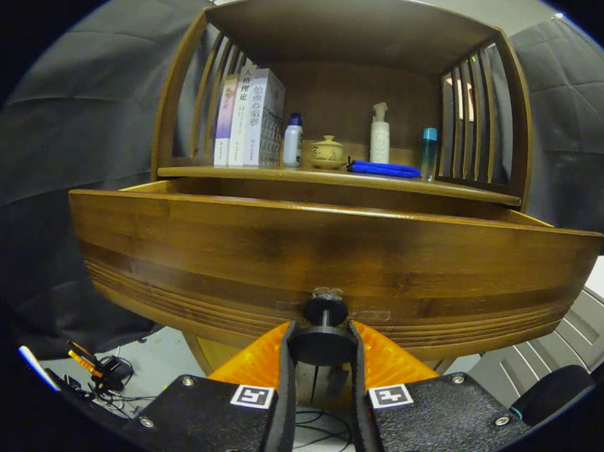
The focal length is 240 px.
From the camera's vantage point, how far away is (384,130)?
48.0 cm

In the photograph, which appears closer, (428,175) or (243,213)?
(243,213)

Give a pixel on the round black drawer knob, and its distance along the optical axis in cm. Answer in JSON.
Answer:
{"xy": [323, 341], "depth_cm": 10.6}

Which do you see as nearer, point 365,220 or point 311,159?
point 365,220

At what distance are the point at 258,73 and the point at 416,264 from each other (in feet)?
1.655

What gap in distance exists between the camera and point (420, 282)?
0.425 ft

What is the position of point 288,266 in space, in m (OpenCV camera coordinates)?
(-0.008, 0.027, 0.140)

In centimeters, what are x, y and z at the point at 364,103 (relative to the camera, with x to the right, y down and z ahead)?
(15.6, -36.9, 53.7)

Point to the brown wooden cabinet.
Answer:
[509, 99]

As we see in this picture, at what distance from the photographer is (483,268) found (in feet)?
0.395

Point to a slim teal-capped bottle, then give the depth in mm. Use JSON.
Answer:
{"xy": [428, 152], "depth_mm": 470}

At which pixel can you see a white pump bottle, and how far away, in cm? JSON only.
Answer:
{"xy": [379, 134], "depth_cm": 48.3}

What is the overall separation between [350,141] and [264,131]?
9.22 inches

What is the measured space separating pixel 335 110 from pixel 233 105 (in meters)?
0.271

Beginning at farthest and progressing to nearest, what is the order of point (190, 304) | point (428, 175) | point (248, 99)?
point (428, 175)
point (248, 99)
point (190, 304)

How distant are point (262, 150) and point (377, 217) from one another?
411mm

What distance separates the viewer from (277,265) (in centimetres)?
14.1

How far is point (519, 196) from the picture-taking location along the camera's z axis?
228 mm

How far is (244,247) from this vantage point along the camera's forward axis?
14.2 cm

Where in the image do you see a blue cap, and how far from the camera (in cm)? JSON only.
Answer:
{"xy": [296, 119], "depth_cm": 47.1}

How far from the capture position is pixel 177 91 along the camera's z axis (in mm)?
281

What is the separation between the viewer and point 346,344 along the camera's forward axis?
0.341 ft

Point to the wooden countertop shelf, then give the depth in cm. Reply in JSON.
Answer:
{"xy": [256, 172], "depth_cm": 28.5}
